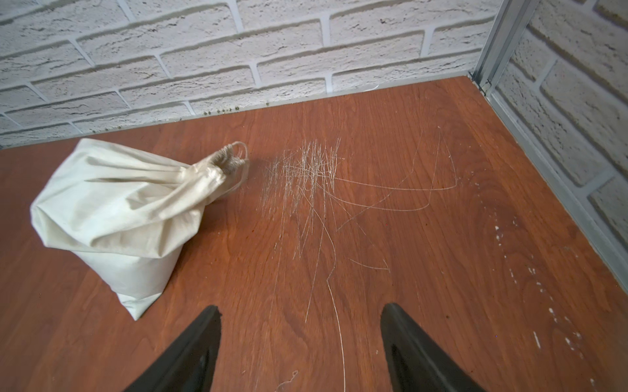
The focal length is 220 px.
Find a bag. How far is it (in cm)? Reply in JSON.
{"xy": [116, 208], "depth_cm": 18.3}
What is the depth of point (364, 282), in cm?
23.3
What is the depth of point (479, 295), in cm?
20.7
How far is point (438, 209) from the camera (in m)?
0.261
